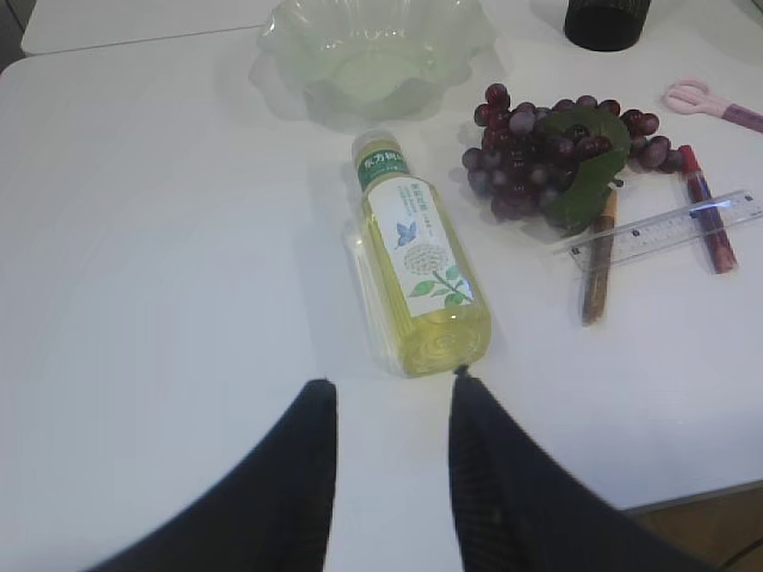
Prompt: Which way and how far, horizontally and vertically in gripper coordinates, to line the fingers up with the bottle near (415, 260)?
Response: 0.7 inches right; 2.3 inches down

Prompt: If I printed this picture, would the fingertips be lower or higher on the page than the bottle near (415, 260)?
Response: lower

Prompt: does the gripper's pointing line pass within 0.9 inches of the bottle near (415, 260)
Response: nope

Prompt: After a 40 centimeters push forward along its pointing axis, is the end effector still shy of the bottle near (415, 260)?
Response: nope

